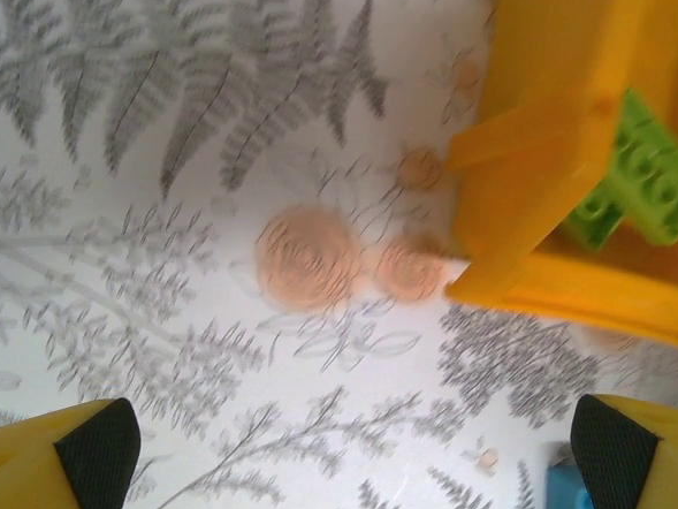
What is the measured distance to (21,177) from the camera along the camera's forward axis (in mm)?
146

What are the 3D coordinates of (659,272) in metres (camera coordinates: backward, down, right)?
(-0.196, 0.008, 0.143)

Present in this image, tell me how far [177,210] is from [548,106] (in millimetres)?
122

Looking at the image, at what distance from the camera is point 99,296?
152 millimetres

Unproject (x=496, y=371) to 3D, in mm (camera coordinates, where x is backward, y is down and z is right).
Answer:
(-191, 50, 68)

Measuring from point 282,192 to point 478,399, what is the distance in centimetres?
11.8

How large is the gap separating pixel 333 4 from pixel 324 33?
12 millimetres

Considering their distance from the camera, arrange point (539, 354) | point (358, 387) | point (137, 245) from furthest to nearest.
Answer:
point (539, 354)
point (358, 387)
point (137, 245)

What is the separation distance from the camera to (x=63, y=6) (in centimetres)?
14.7

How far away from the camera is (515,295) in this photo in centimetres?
14.9

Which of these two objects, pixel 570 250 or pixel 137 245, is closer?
pixel 137 245

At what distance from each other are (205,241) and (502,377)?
135 mm

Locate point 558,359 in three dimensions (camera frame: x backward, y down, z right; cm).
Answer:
(-19.9, 4.7, 9.9)

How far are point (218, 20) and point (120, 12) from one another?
1.26 inches

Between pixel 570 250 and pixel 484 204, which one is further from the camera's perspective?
pixel 570 250

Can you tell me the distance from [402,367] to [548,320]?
7.1 cm

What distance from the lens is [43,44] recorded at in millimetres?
146

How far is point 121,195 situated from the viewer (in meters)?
0.153

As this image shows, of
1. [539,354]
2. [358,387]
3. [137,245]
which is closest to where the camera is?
[137,245]

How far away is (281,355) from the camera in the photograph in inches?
6.61

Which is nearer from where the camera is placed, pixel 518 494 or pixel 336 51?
pixel 336 51

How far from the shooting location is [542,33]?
0.146 m

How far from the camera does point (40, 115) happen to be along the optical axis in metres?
0.146
